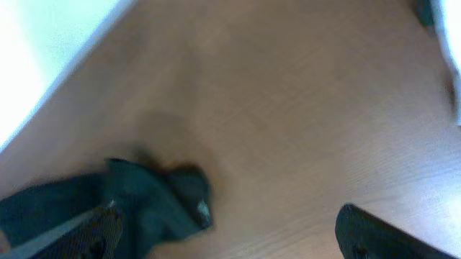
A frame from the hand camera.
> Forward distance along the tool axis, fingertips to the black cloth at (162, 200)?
20.2 centimetres more.
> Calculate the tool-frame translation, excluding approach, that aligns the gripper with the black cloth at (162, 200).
Move 10.1 centimetres left and 17.3 centimetres down.
